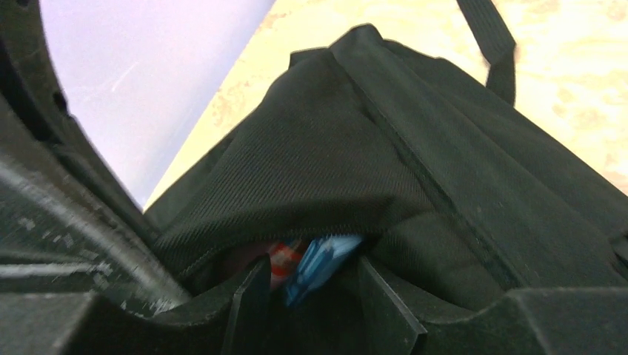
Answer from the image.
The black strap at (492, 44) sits 284 millimeters from the camera.
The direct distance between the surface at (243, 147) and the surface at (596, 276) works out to 135 millimeters.
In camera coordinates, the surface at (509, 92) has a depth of 256 millimeters.
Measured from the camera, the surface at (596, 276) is 109 millimeters away.
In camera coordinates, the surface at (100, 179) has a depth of 96 millimeters.
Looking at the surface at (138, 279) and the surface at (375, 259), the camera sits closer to the surface at (138, 279).
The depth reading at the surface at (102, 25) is 446 millimeters.
